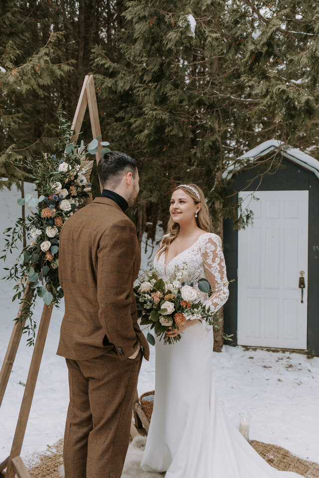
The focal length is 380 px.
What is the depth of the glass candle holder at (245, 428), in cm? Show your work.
Edge pixels: (248, 413), (246, 440)
True size: about 21.8 cm
Size in pixels = sqrt((248 - 246)^2 + (440 - 413)^2) = 27 px
Distance from the camera = focal length * true size / size in pixels = 380 * 21.8 / 27 = 306.8 cm
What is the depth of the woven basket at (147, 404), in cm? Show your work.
Edge pixels: (153, 390), (150, 421)
True size: about 27.6 cm
Size in pixels = sqrt((153 - 150)^2 + (421 - 390)^2) = 31 px
Distance from the camera = focal length * true size / size in pixels = 380 * 27.6 / 31 = 338.3 cm
